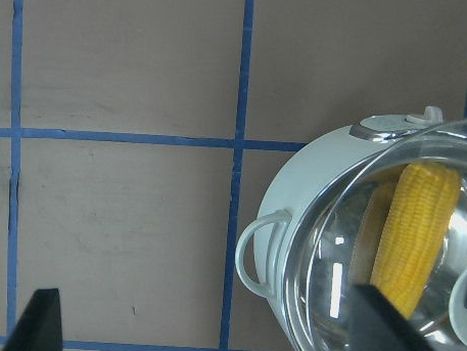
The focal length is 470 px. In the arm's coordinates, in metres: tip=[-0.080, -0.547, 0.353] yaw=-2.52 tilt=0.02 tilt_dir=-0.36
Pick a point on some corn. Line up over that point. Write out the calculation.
Corn: pixel (425, 198)
Spot straight below the gripper: (179, 151)
Gap right in the image ~ 0.216 m
Gap up in the image ~ -0.030 m
Image right, in the arm's axes = (cos(yaw), sin(yaw)) = (cos(-2.52), sin(-2.52)) = (-0.813, -0.582)
Image up, in the arm's axes = (-sin(yaw), cos(yaw)) = (0.582, -0.813)
Move = gap right * image right + gap up * image up = 0.216 * (-0.813, -0.582) + (-0.030) * (0.582, -0.813) = (-0.193, -0.101) m
Goal = tip + move = (-0.080, -0.547) + (-0.193, -0.101) = (-0.273, -0.648) m
Length of the move = sqrt((-0.193)**2 + (-0.101)**2) = 0.218 m
Lined up before the move (within 0.02 m)? 0.218 >= 0.02, so no
